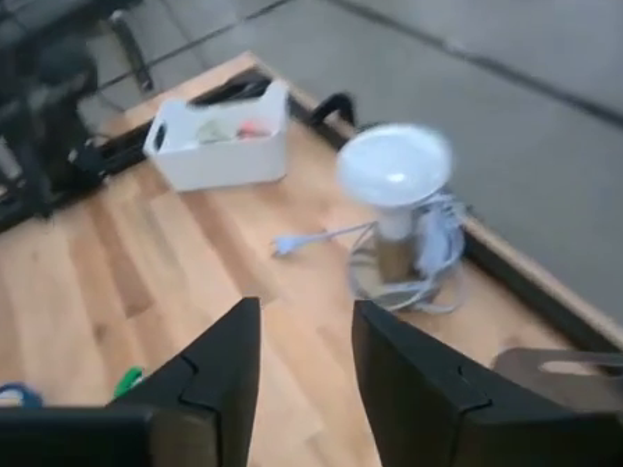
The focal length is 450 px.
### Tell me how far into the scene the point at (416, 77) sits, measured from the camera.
Its depth is about 2.359 m.

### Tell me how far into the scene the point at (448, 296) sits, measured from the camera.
Its depth is about 0.481 m.

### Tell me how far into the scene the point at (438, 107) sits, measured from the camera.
Its depth is about 2.162 m.

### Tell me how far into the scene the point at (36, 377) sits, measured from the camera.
Its depth is about 0.485 m.

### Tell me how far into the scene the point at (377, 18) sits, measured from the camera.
Its depth is about 2.857 m.

